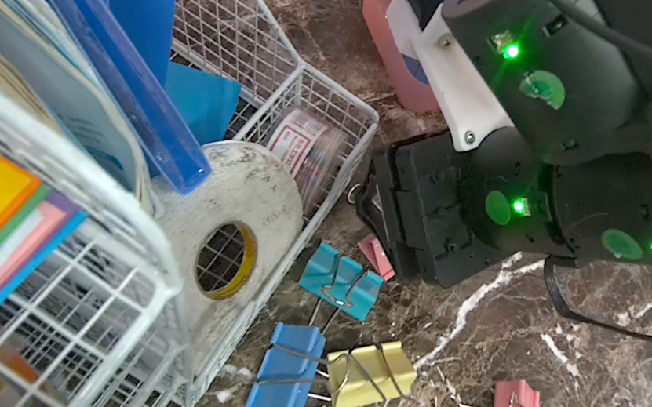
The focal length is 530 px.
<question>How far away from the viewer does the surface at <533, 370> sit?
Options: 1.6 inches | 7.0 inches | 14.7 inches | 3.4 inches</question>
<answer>14.7 inches</answer>
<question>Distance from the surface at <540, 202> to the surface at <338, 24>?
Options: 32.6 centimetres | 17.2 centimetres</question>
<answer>32.6 centimetres</answer>
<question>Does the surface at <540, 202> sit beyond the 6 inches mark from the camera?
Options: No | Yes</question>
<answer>Yes</answer>
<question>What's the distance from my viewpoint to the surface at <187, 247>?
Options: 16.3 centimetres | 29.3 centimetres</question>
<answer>29.3 centimetres</answer>
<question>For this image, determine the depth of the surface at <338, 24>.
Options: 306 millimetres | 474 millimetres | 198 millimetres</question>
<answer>474 millimetres</answer>
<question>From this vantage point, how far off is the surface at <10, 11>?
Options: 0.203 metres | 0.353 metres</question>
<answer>0.203 metres</answer>
